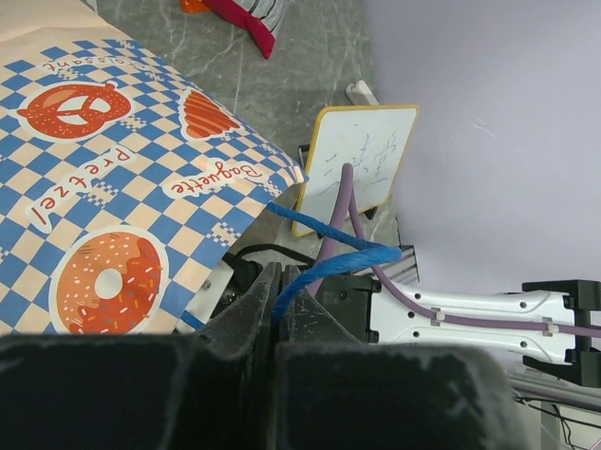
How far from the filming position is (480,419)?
30mm

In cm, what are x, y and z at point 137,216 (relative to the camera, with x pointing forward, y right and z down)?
(15.9, -7.0, -0.3)

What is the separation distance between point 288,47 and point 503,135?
45.7 cm

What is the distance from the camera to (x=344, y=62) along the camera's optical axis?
0.779 meters

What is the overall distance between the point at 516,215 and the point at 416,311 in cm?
54.7

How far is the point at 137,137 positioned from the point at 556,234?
0.774 metres

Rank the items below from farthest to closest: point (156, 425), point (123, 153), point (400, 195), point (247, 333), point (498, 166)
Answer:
point (400, 195), point (498, 166), point (123, 153), point (247, 333), point (156, 425)

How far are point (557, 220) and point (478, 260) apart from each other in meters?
0.176

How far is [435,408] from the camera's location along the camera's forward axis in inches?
1.20

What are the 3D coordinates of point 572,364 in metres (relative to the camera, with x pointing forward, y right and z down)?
(0.313, 0.231, 0.119)

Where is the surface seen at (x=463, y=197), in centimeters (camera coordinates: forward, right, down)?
(81.5, 35.9, -6.0)

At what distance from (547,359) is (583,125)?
1.731 feet

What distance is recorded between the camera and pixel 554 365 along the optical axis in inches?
13.05

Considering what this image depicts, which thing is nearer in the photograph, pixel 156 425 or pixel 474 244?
pixel 156 425

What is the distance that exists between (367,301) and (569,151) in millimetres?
581

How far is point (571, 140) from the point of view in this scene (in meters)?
0.664

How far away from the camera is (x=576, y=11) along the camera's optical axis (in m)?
0.632

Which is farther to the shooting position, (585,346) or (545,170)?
(545,170)

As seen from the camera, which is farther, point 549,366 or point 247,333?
point 549,366

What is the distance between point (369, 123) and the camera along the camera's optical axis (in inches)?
23.82

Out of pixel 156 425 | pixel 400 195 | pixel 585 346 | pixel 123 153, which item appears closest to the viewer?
pixel 156 425

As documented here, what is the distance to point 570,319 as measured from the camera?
316mm

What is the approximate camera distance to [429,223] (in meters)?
0.883
